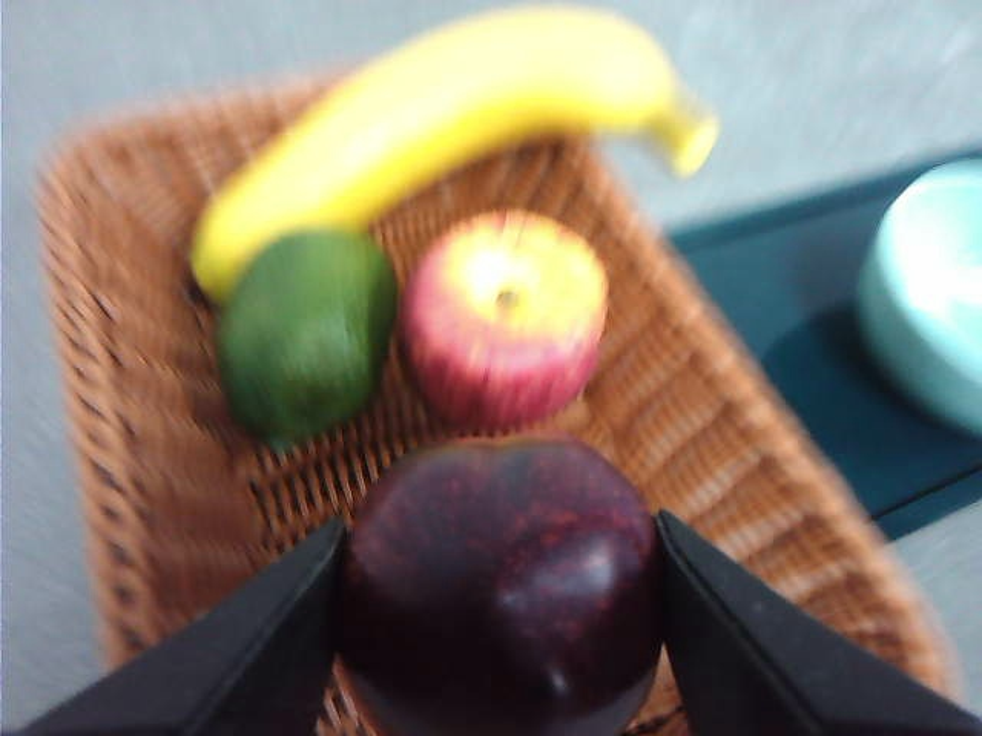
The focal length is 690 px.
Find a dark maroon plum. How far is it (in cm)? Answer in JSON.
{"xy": [499, 617], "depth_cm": 10.4}
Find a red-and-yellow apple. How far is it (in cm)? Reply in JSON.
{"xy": [502, 313], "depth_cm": 21.7}
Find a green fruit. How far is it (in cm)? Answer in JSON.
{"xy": [304, 328], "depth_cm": 22.0}
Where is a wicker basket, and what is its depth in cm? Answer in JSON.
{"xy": [192, 506], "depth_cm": 20.9}
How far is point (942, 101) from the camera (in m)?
0.418
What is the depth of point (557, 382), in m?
0.217
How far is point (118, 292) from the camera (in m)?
0.230
